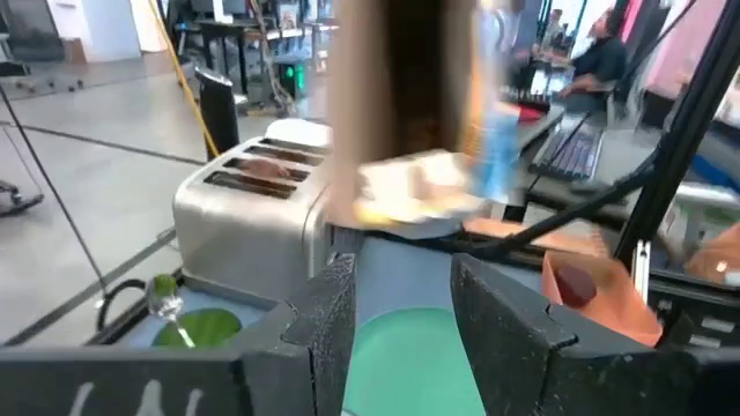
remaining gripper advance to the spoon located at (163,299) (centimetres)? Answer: 25 centimetres or so.
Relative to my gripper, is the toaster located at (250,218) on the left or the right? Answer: It's left for the toaster located at (250,218).
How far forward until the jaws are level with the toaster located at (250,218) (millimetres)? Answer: Approx. 381 millimetres.
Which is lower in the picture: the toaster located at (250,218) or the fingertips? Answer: The fingertips are lower in the picture.
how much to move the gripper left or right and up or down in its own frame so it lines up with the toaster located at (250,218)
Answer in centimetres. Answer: Move 18 centimetres to the left and 13 centimetres down.
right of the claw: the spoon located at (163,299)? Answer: No
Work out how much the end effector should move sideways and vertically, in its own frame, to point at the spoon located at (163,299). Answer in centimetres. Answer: The alignment correction needed for the spoon located at (163,299) in gripper coordinates is 24 centimetres to the left and 17 centimetres down.
